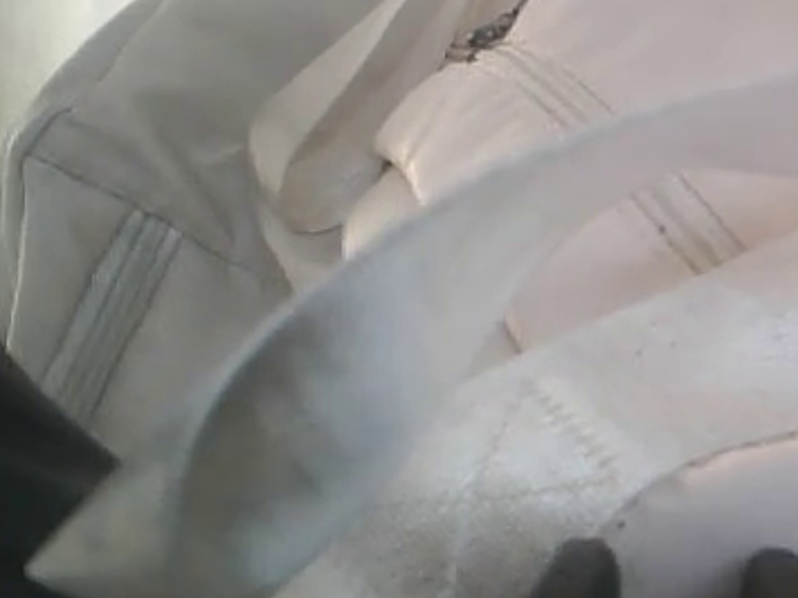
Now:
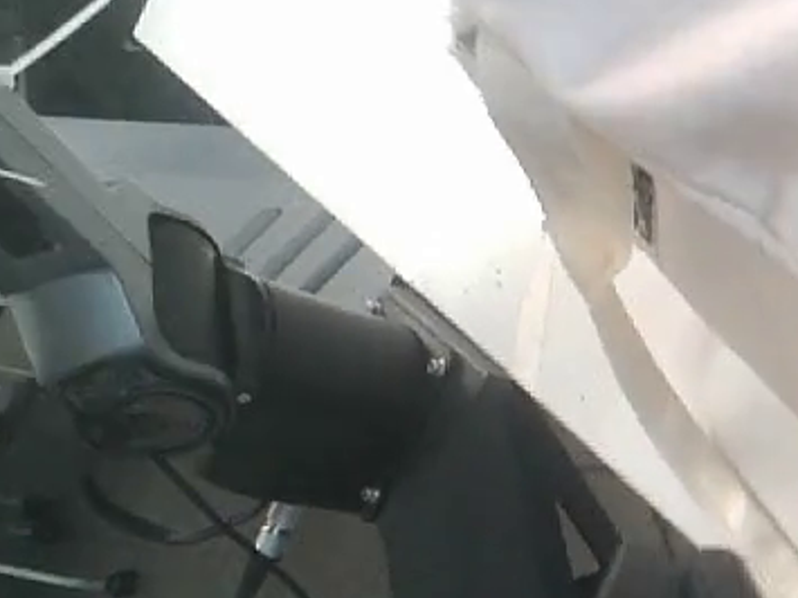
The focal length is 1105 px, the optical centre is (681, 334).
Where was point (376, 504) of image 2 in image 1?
out of view
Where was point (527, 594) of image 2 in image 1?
out of view
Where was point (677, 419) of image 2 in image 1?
out of view
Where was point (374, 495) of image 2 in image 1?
out of view
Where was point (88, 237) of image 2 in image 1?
out of view
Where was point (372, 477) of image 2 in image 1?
out of view
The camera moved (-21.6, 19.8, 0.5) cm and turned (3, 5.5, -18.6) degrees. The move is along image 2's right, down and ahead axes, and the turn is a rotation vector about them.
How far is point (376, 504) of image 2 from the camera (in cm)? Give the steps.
In image 1: out of view, so can't triangulate
Depth ≈ 54.7 cm
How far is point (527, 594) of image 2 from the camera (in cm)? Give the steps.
In image 1: out of view, so can't triangulate
Depth ≈ 52.8 cm
